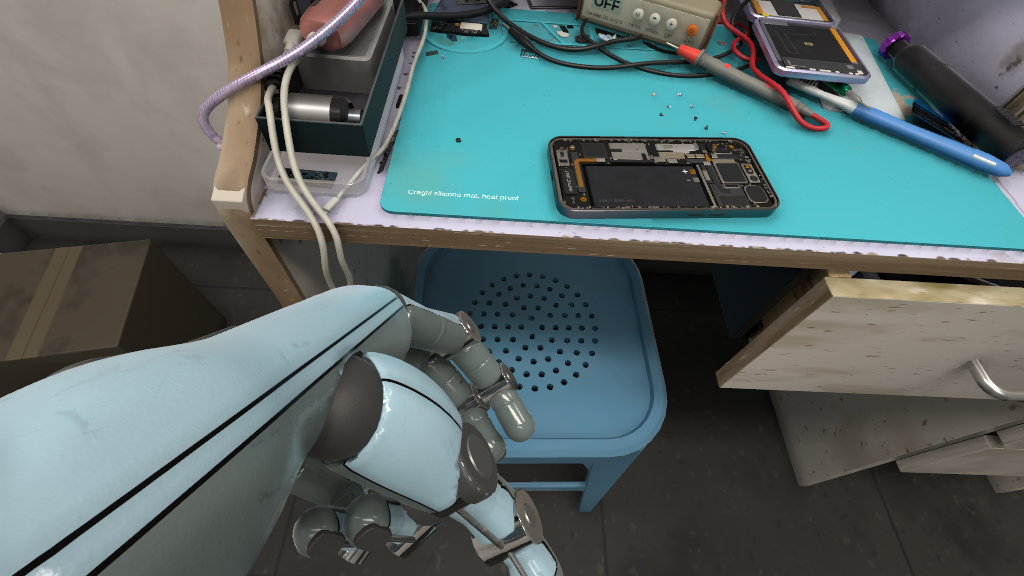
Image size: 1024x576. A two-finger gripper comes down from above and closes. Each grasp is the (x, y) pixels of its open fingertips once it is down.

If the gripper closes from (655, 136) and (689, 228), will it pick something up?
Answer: Yes

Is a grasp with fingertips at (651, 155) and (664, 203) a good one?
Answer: No

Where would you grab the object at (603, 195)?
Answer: [[642, 135], [676, 229]]

